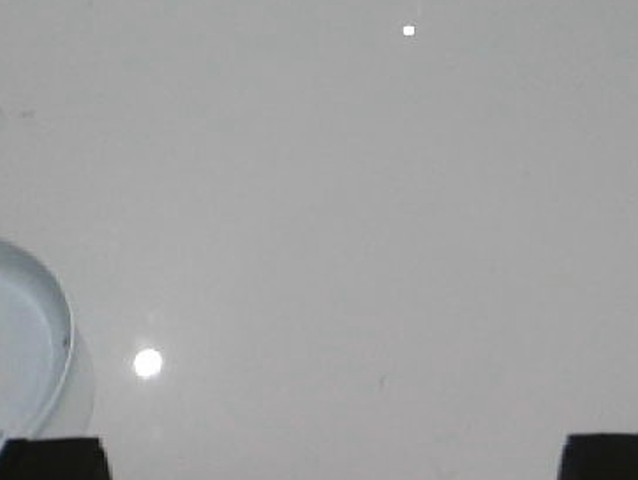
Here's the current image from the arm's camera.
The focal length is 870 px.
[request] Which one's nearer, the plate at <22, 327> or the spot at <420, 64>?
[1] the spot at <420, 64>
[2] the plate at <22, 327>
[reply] 2
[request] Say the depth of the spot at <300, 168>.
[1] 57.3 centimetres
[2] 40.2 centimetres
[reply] 1
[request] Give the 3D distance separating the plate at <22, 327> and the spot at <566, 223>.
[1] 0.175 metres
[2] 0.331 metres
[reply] 2
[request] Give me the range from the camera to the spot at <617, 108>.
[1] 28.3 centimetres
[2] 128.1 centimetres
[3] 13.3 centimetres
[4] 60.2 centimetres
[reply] 4
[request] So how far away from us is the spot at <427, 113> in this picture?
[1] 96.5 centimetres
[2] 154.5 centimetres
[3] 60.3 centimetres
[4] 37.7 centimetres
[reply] 3
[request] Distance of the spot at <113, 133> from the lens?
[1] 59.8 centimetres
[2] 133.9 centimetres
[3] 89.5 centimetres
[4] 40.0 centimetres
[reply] 1
